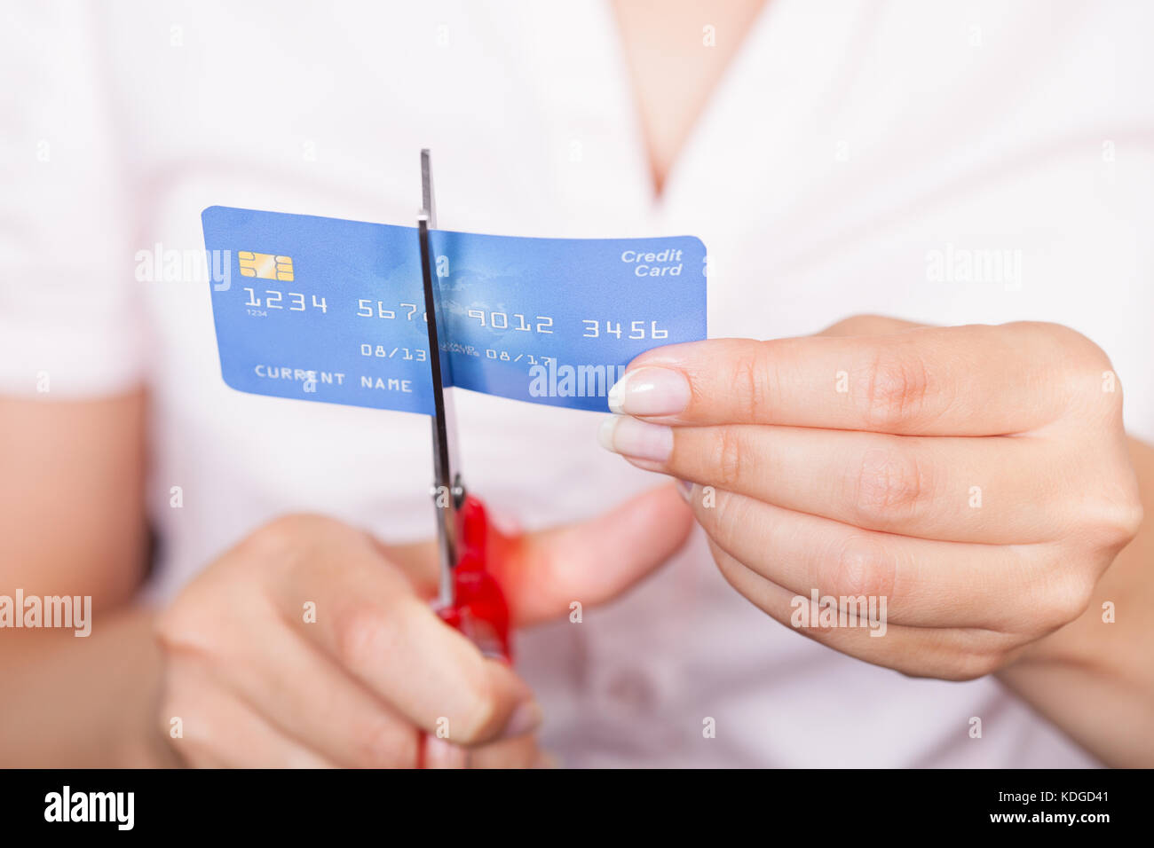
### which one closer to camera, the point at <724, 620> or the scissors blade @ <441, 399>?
The scissors blade @ <441, 399>

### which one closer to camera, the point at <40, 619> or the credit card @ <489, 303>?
The credit card @ <489, 303>

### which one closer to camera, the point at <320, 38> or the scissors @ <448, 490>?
The scissors @ <448, 490>

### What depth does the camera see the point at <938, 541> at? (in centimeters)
~21.5 cm

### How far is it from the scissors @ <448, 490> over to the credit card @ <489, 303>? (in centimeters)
~3.7 cm

